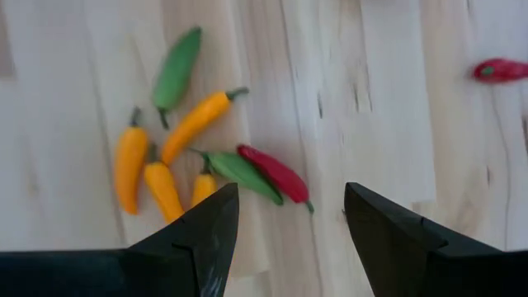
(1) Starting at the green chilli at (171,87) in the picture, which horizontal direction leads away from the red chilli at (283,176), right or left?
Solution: Left.
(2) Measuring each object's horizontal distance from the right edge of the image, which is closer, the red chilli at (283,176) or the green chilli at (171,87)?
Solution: The red chilli.
